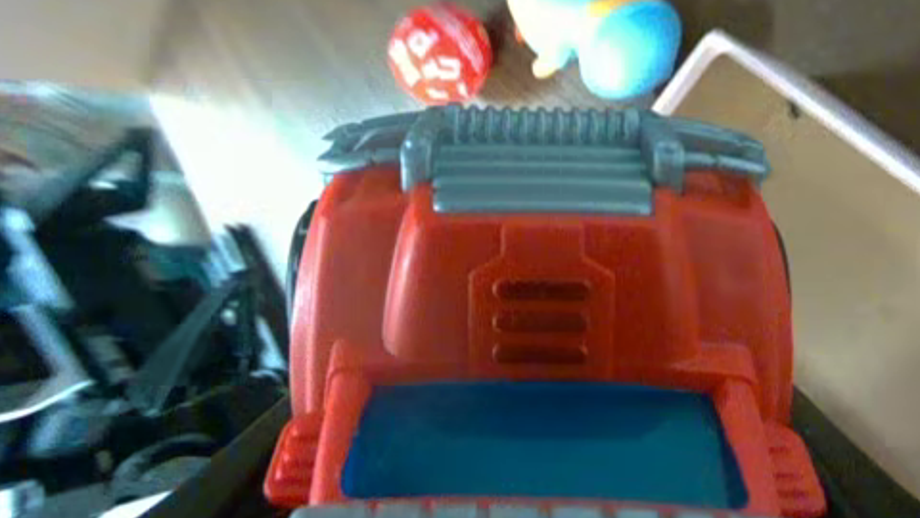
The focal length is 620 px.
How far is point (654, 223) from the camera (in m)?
0.070
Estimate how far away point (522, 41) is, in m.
0.398
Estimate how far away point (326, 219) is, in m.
0.075
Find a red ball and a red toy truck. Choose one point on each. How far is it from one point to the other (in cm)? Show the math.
Red ball: at (437, 41), depth ~ 37.2 cm
Red toy truck: at (541, 306), depth ~ 6.9 cm
Difference across the image ~ 10.6 cm
Depth difference = 37.2 - 6.9 = 30.3 cm
Straight-line distance = sqrt(difference across the image**2 + depth difference**2) = sqrt(10.6**2 + 30.3**2) = 32.1 cm
